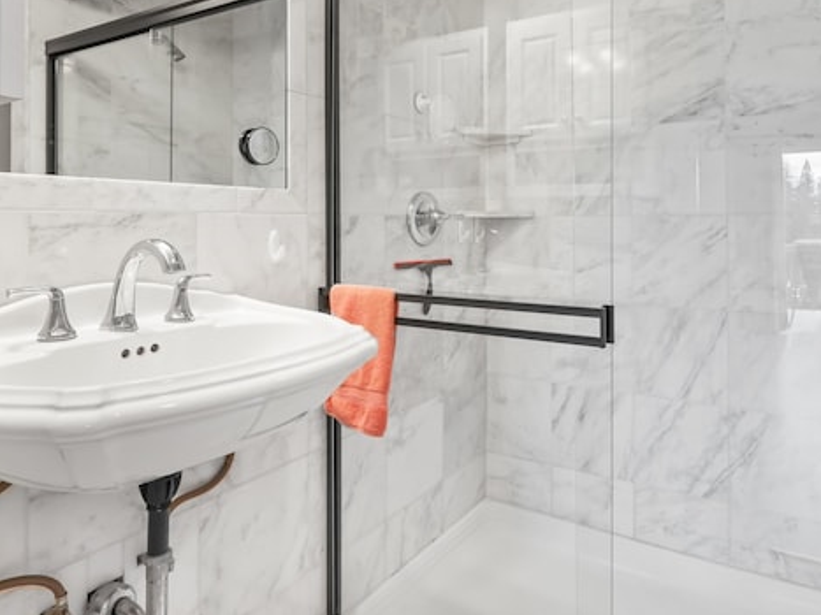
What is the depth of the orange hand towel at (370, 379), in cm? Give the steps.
Endpoints: (364, 285), (359, 432)
Real size ≈ 34.3 cm
Size in pixels = √((364 - 359)² + (432 - 285)²) = 147 px
Focal length ≈ 610 px
Distance = focal length × real size / size in pixels = 610 × 34.3 / 147 = 142.3 cm
